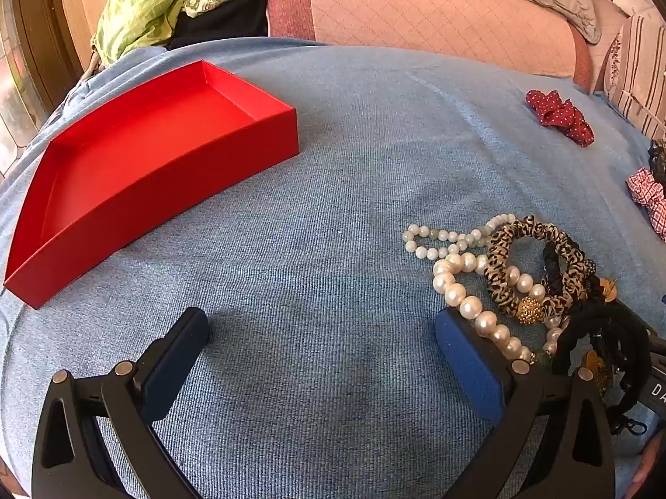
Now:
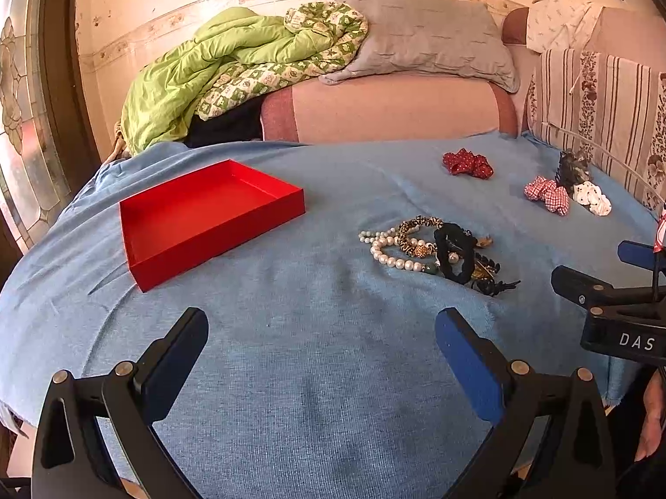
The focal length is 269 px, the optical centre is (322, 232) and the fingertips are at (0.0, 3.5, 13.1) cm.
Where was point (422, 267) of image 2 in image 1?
[525, 353]
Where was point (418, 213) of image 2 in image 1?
[511, 193]
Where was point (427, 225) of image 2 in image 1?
[539, 238]
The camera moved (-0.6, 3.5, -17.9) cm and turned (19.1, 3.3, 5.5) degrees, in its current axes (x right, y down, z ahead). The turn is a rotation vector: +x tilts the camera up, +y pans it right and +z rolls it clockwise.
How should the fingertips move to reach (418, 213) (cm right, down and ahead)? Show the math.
Match in image 1: (511, 193)
Lens distortion: too large to triangulate
Estimated depth ~ 33.7 cm
Right of the camera ~ 12.6 cm
Down from the camera ~ -2.4 cm
From the fingertips = (right, down, depth) - fingertips = (12.6, -2.4, 33.7) - (0.0, 3.5, 13.1) = (12.6, -5.9, 20.6) cm
Between the fingers? no
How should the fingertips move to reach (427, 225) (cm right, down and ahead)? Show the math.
Match in image 1: (539, 238)
Lens distortion: too large to triangulate
Estimated depth ~ 29.2 cm
Right of the camera ~ 12.0 cm
Down from the camera ~ -0.8 cm
From the fingertips = (right, down, depth) - fingertips = (12.0, -0.8, 29.2) - (0.0, 3.5, 13.1) = (12.0, -4.3, 16.1) cm
Between the fingers? no
